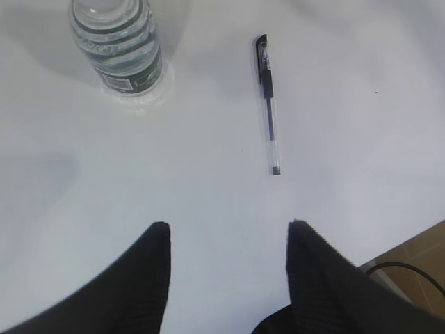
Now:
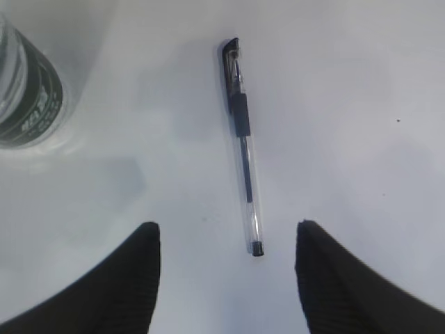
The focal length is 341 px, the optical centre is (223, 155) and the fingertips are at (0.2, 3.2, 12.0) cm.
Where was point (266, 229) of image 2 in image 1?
[282, 158]
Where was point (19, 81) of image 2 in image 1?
[153, 52]
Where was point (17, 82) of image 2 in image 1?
[152, 52]
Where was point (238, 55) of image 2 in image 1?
[266, 45]
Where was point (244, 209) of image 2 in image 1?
[267, 145]
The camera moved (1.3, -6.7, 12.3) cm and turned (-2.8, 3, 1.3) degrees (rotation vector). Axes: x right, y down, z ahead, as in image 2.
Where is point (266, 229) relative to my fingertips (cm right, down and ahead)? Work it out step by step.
Same point in image 1: (282, 158)
Lens distortion: small
Corrected for the turn = (282, 158) rotated by (2.8, -3, -1.3) degrees = (264, 140)
Disparity in y = 140 − 229 = -89 px
Pixels from centre = 140 − 155 = -15 px
Depth = (focal length × move down − pixels from centre × move ahead) / disparity = (341 × (-6.7) − (-15) × 12.3) / (-89) = (-2284.7 − (-184.5)) / (-89) = -2100.2 / (-89) = 23.6 cm
Right of the camera = (x − centre x) × depth / focal length = (266 − 223) × 23.6 / 341 = 3.0 cm
Down from the camera = (y − centre y) × depth / focal length = (229 − 155) × 23.6 / 341 = 5.1 cm
Offset = (right, down, depth) − fingertips = (3.0, 5.1, 23.6) − (0.2, 3.2, 12.0) = (2.8, 1.9, 11.6) cm
Is that point where the fingertips would close? no
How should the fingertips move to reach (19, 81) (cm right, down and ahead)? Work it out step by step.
Same point in image 1: (153, 52)
Lens distortion: small
Corrected for the turn = (153, 52) rotated by (2.8, -3, -1.3) degrees = (130, 34)
Disparity in x = 130 − 19 = 111 px
Pixels from centre = 130 − 223 = -93 px
Depth = (focal length × move right − pixels from centre × move ahead) / disparity = (341 × 1.3 − (-93) × 12.3) / 111 = (443.3 − (-1143.9)) / 111 = 1587.2 / 111 = 14.3 cm
Right of the camera = (x − centre x) × depth / focal length = (19 − 223) × 14.3 / 341 = -8.6 cm
Down from the camera = (y − centre y) × depth / focal length = (81 − 155) × 14.3 / 341 = -3.1 cm
Offset = (right, down, depth) − fingertips = (-8.6, -3.1, 14.3) − (0.2, 3.2, 12.0) = (-8.8, -6.3, 2.3) cm
Is that point where the fingertips would close? no
